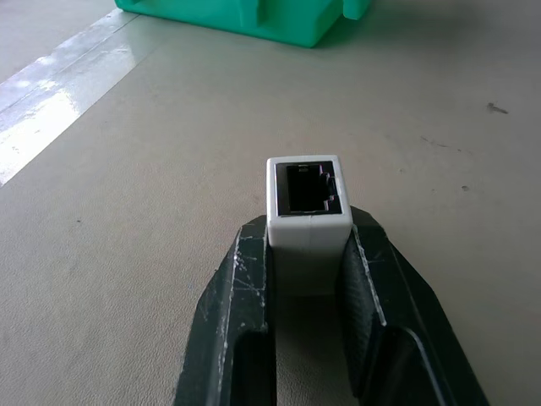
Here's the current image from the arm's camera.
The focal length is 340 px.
For the log: distance between the spot at 371,165 and the white coupler at 305,204? I need it in millimetres.

52 mm

Is the spot at 371,165 set back farther from the camera than the white coupler at 305,204? (Y/N)

Y

Please tell me the depth of the spot at 434,230 as seen from the camera. I need it in millimetres.

108 mm

Checking: how far is the spot at 85,31 from the spot at 434,230? I need it in millimetres.

229 mm

